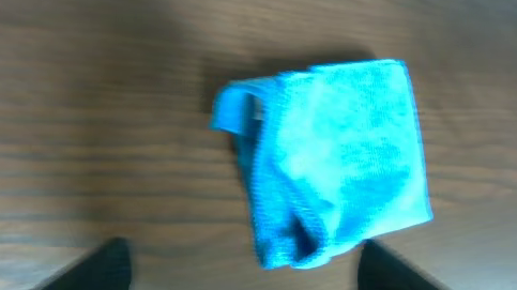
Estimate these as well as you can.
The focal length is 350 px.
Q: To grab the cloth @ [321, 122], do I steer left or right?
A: Right.
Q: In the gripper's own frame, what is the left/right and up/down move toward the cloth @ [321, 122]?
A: Right 5.4 cm and down 2.3 cm.
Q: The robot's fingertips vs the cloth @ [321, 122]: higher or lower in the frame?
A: Lower.
